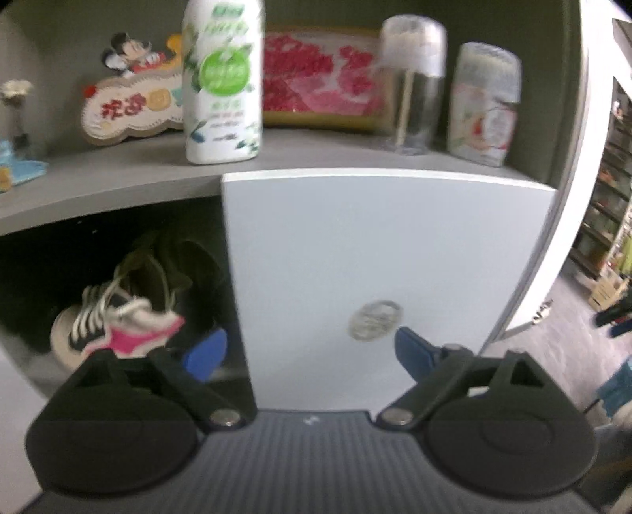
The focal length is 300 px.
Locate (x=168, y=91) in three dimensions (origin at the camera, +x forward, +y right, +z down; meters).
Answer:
(0.324, -0.207, -0.246)

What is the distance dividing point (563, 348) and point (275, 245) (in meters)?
1.811

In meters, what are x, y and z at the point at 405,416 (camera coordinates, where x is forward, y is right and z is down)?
(0.062, 0.021, 0.036)

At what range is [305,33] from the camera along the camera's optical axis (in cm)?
28.8

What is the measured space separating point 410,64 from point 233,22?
6.36 inches

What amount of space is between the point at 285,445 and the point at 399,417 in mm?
27

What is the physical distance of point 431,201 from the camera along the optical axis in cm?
23.1

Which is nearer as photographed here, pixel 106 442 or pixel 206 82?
pixel 106 442

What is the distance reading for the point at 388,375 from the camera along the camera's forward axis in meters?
0.372

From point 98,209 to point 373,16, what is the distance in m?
0.480

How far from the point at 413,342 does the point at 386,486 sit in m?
0.089

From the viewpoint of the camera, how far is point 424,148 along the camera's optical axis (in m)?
0.269

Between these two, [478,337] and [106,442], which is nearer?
[106,442]

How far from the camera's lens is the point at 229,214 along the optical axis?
0.190m

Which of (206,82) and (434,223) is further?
(434,223)

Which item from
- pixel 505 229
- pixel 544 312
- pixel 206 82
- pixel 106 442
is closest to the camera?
pixel 106 442

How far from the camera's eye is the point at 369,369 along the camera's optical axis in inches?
13.66

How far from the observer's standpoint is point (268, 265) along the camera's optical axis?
220 mm

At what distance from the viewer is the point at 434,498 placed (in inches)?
1.43

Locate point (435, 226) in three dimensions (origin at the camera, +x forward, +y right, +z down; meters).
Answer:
(0.246, 0.106, -0.035)

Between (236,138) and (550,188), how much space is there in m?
0.355

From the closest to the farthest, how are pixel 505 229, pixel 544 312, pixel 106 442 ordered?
pixel 106 442, pixel 505 229, pixel 544 312

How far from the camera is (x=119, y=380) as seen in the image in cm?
6.9
